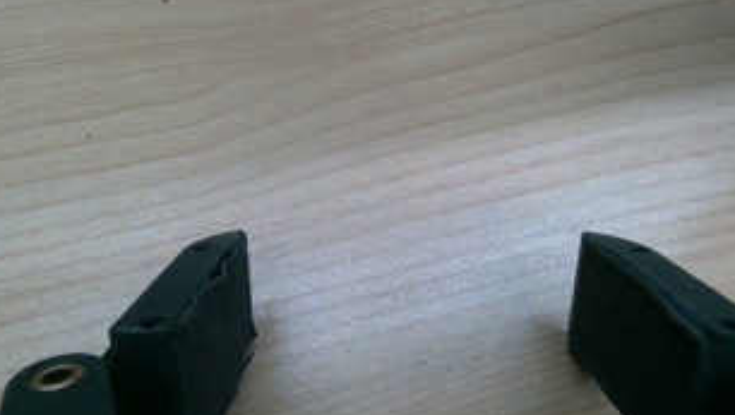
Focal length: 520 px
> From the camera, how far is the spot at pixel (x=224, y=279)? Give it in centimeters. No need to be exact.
I'd say 8cm.
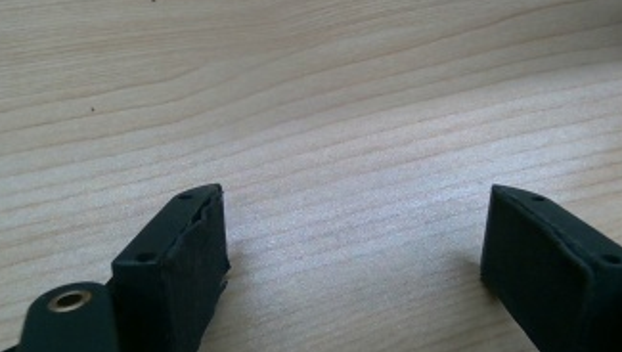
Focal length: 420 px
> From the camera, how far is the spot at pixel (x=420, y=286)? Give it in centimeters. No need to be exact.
I'd say 10cm.
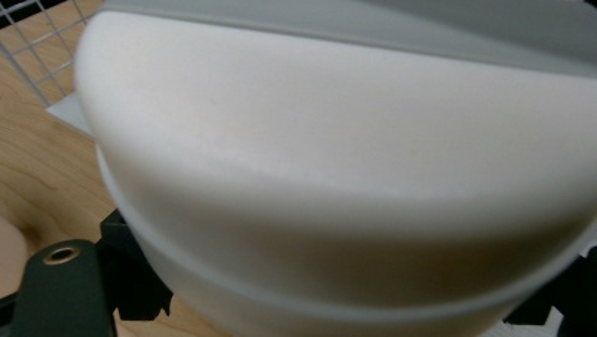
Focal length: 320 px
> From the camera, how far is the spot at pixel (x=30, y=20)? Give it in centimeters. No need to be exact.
I'd say 45cm.
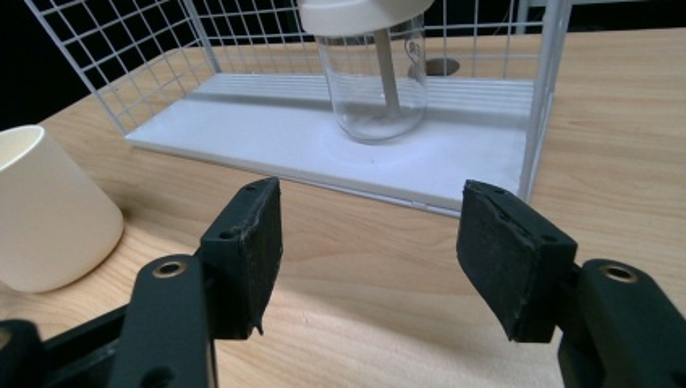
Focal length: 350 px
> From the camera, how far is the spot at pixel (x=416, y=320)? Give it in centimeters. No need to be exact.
I'd say 17cm.
